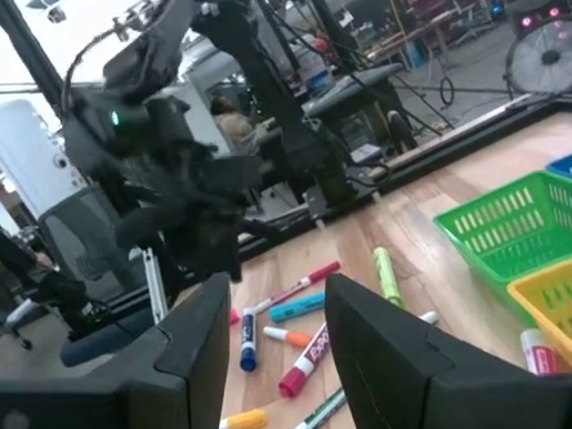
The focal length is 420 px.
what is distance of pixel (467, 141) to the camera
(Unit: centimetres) Somewhere near 74.0 cm.
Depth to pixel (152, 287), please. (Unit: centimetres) It's roughly 73.8 cm from the lens.
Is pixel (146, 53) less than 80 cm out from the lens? yes
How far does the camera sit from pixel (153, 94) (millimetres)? Depth: 407 mm.
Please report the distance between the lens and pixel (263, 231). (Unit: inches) Pixel (263, 231) sits about 30.6 in away.
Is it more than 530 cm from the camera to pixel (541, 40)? no
